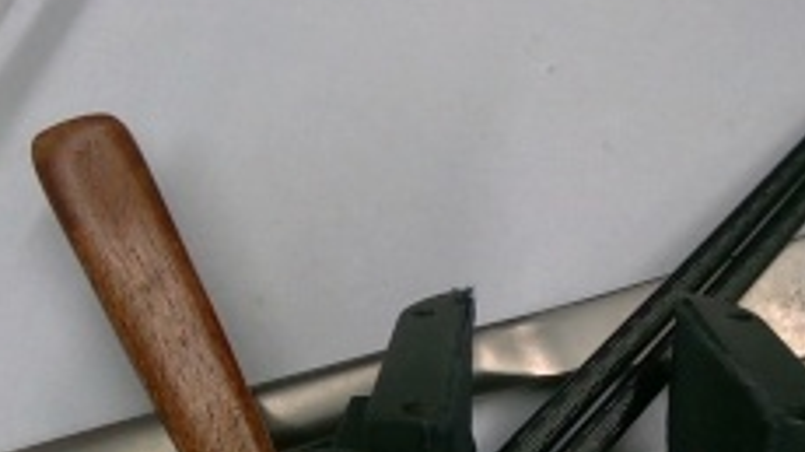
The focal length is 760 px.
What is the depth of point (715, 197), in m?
0.139
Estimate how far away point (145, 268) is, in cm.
11.8
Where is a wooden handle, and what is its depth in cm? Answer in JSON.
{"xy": [96, 180], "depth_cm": 12.3}
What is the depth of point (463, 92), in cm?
15.0
